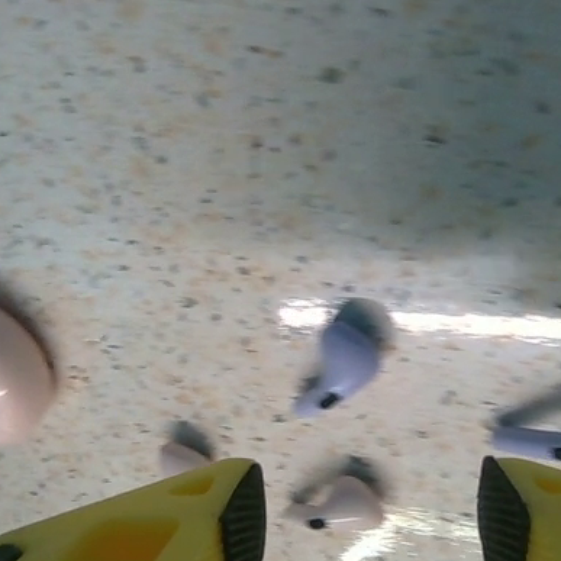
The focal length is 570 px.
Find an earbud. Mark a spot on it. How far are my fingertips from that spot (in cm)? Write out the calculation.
Where the fingertips would meet: pixel (371, 486), depth ≈ 9.3 cm
Earbud: pixel (352, 508), depth ≈ 14.6 cm
Ahead = object depth − fingertip depth = 14.6 − 9.3 = 5.3 cm
Right of the fingertips ≈ -0.4 cm
Down from the fingertips ≈ 2.5 cm
Distance = √(ahead² + right² + down²) = √(5.3² + (-0.4)² + 2.5²) = 5.9 cm
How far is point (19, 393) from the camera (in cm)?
16.3
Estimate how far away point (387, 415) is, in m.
0.143
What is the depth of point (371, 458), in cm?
15.0
